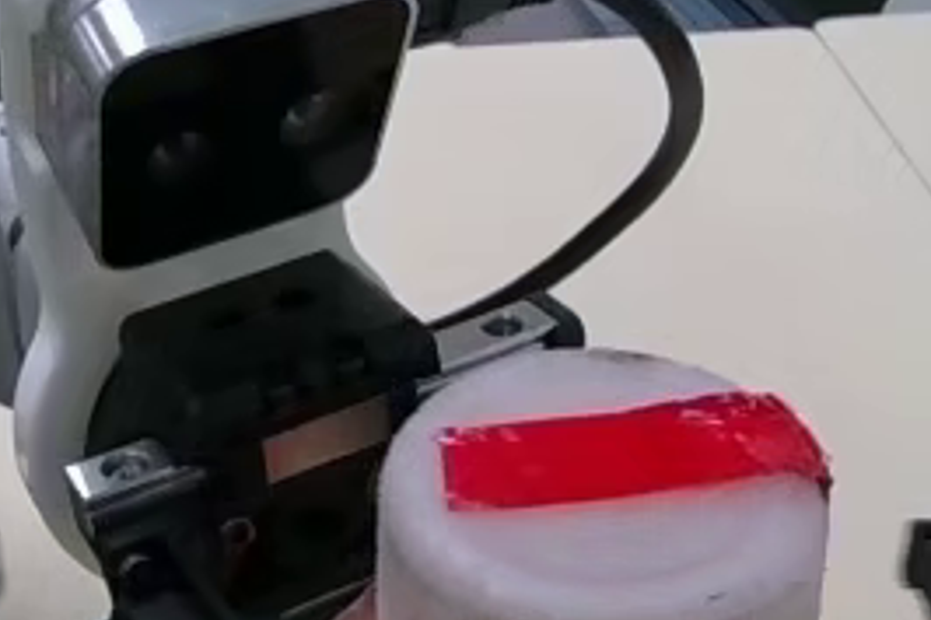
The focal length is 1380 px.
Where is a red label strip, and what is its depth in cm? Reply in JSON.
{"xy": [712, 439], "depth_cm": 11.9}
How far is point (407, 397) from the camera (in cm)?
19.3
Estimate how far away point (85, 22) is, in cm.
15.2
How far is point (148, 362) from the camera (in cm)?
19.1
